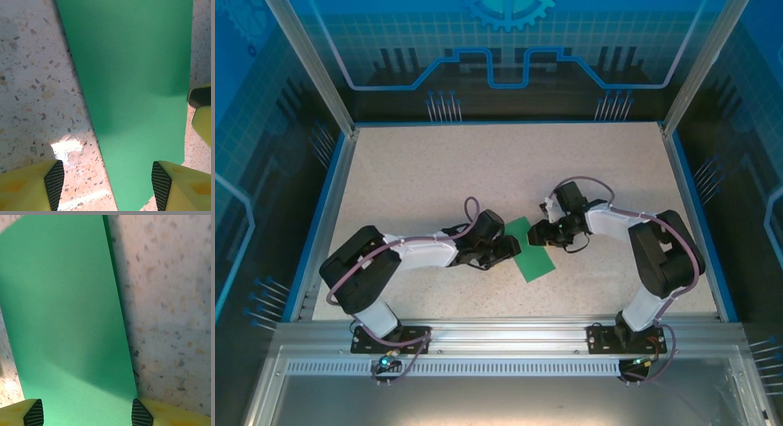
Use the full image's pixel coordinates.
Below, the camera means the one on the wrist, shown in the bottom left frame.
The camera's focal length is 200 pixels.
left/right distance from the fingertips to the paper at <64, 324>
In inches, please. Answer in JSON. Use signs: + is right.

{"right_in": -0.5}

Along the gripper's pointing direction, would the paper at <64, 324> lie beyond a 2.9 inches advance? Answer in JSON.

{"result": false}

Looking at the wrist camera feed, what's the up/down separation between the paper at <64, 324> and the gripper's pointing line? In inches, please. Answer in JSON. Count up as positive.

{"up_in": 1.1}

